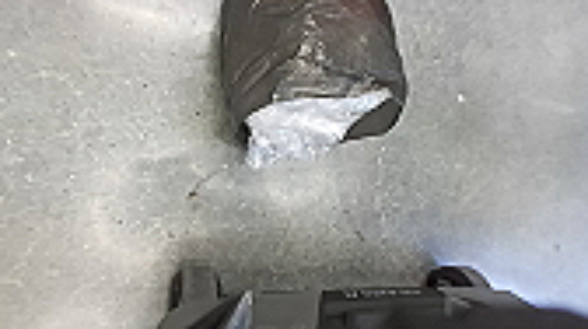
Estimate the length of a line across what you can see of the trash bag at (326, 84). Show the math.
Physical span ≈ 26.2 cm
Endpoints: (225, 84), (404, 84)
Apparent span = 404 − 225 = 179 px
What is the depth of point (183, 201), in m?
0.581
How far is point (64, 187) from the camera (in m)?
0.520
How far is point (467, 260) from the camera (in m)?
0.848
